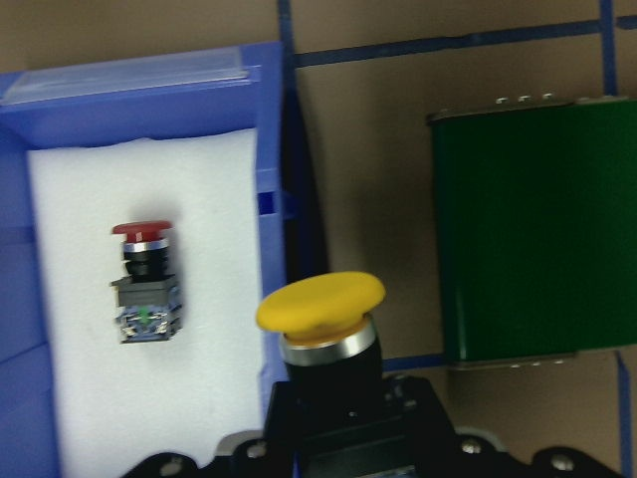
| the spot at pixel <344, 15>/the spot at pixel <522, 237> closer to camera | The spot at pixel <522, 237> |
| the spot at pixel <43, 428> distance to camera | 32.3 centimeters |
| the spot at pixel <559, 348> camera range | 28.7 centimeters |
